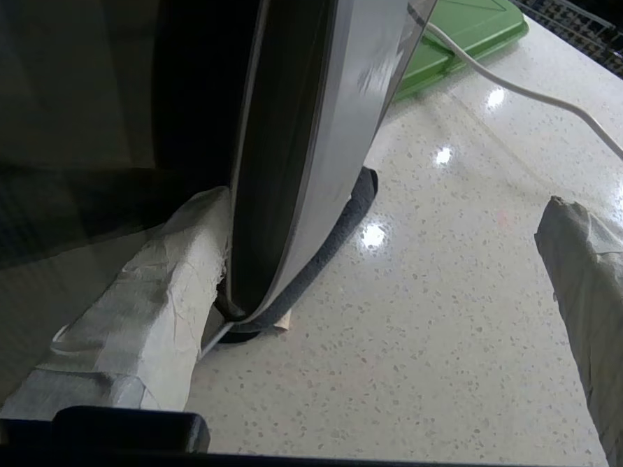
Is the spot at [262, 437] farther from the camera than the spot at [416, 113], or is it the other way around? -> the spot at [416, 113]
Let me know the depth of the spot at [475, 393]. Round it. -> 28 centimeters
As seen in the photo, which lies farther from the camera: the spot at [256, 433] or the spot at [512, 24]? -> the spot at [512, 24]
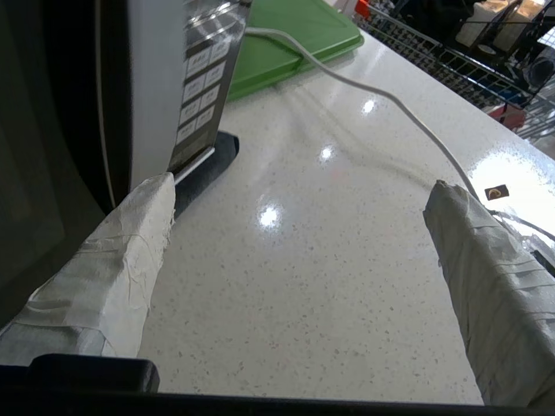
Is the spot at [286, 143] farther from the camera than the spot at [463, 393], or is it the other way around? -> the spot at [286, 143]
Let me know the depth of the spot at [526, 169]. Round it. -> 59 centimeters
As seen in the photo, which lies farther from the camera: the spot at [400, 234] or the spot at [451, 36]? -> the spot at [451, 36]
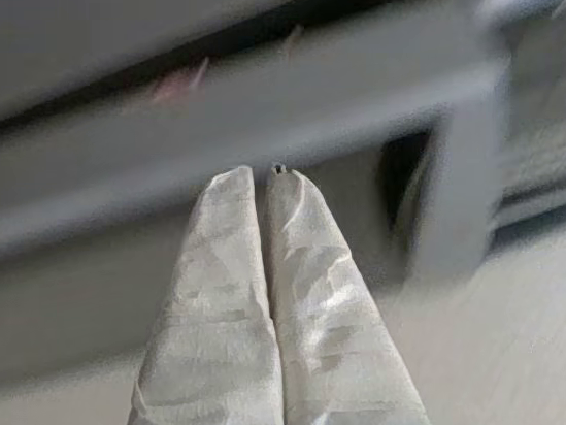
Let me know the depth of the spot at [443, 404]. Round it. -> 44 centimeters
